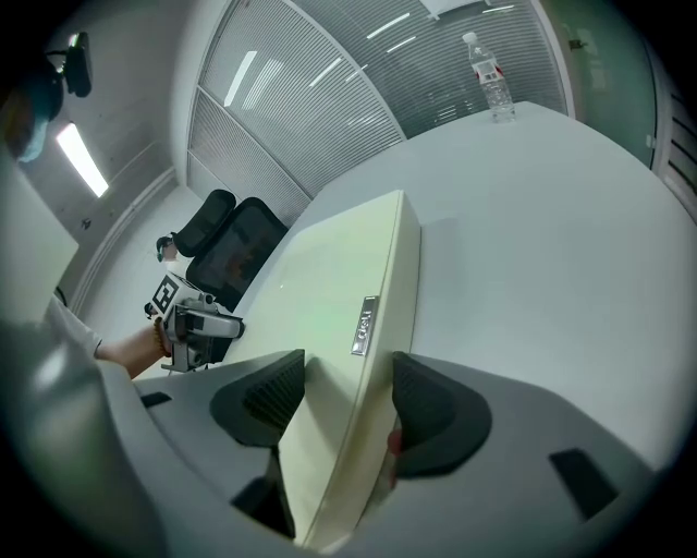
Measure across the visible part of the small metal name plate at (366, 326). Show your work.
Real size ≈ 3.7 cm
Edges: (358, 355), (372, 296)
Apparent size = √((372 - 358)² + (355 - 296)²) = 61 px
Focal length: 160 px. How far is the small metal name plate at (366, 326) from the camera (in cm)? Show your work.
Distance from the camera = focal length × real size / apparent size = 160 × 3.7 / 61 = 9.7 cm
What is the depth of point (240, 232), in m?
0.564
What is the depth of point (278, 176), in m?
1.240
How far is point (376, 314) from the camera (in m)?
0.098
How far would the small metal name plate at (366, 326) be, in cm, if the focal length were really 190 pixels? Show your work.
Distance from the camera = focal length × real size / apparent size = 190 × 3.7 / 61 = 11.5 cm
